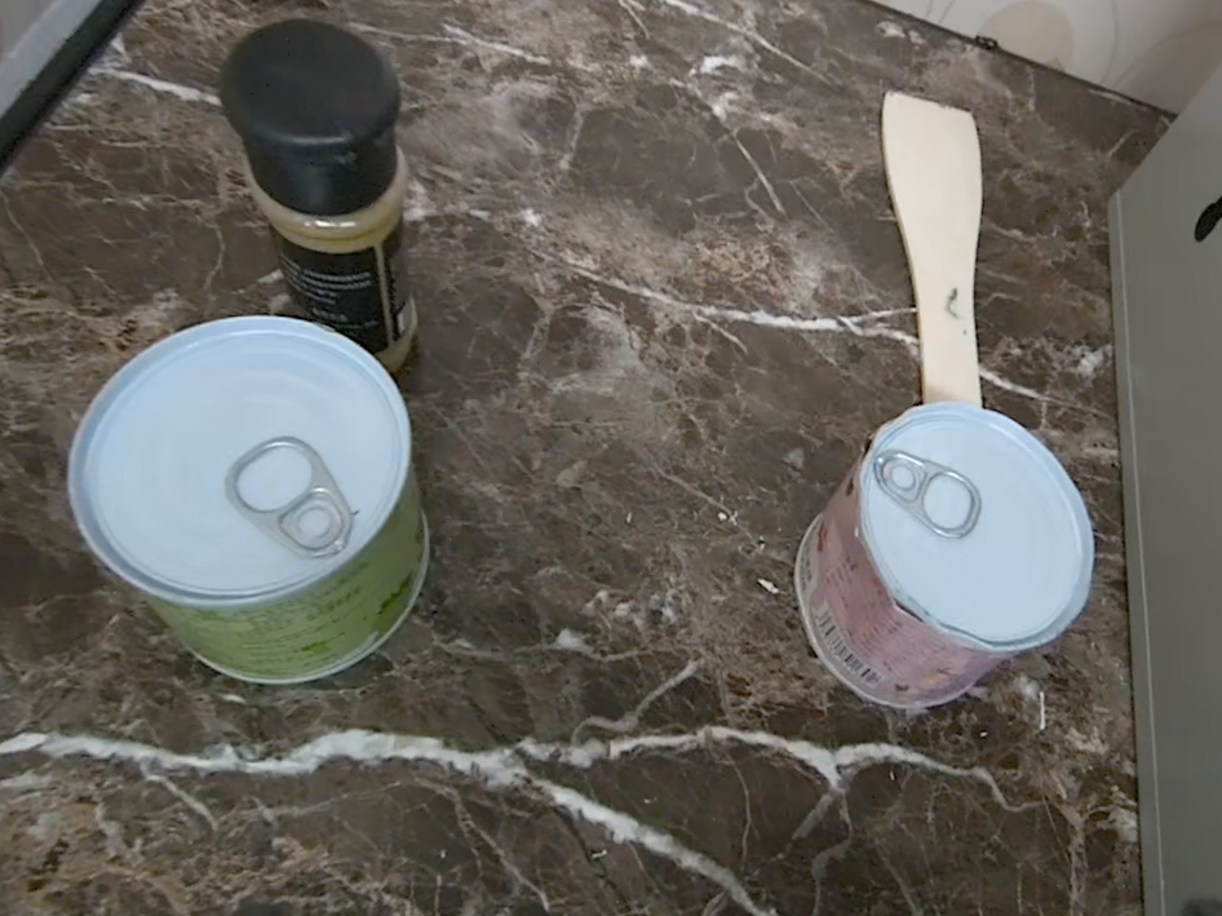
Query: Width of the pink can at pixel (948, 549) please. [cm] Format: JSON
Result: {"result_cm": 9.3}
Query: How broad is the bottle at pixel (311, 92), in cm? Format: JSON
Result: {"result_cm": 3.8}
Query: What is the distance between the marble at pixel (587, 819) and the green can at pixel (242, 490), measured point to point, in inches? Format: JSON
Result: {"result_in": 5.0}
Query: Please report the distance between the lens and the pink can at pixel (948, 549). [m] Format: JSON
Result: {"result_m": 0.251}
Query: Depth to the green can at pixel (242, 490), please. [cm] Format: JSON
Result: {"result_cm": 21.1}
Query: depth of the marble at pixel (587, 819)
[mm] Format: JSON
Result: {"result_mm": 252}
